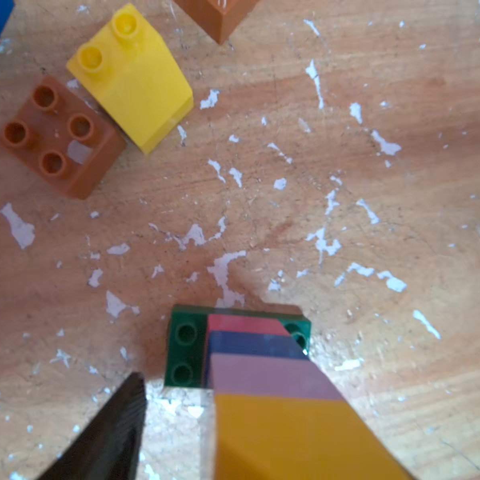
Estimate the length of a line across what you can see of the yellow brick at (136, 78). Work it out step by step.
Real size: about 3.2 cm
Opposite edges: (104, 108), (168, 50)
Size in pixels = sqrt((168 - 104)^2 + (108 - 50)^2) = 86 px
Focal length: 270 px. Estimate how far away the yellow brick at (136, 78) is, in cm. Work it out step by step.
Distance = focal length * real size / size in pixels = 270 * 3.2 / 86 = 10.0 cm
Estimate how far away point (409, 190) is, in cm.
13.5
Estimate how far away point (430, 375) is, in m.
0.137
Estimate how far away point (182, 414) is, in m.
0.125
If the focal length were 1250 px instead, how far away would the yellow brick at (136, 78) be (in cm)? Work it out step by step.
Distance = focal length * real size / size in pixels = 1250 * 3.2 / 86 = 46.5 cm
